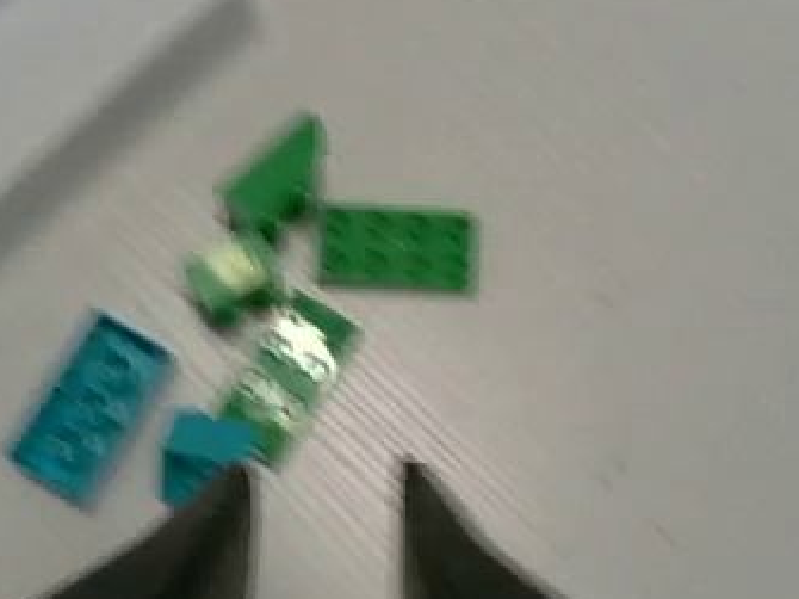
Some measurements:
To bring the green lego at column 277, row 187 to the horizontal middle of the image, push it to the right.
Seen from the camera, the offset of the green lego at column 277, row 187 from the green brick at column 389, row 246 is 4.4 cm to the left, 2.2 cm up and 0.7 cm back.
